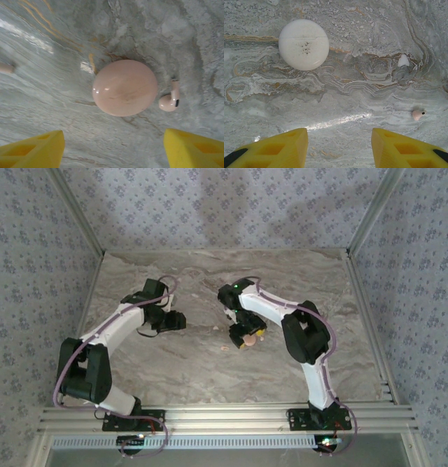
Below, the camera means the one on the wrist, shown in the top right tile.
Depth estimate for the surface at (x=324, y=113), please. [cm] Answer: about 17.3cm
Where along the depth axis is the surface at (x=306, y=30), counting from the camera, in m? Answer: about 0.128m
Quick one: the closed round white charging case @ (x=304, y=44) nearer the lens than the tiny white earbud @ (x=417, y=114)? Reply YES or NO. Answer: YES
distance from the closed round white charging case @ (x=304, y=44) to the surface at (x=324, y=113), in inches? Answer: about 3.5in
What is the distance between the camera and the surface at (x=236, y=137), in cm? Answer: about 14.4cm
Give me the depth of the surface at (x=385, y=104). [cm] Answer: about 20.4cm
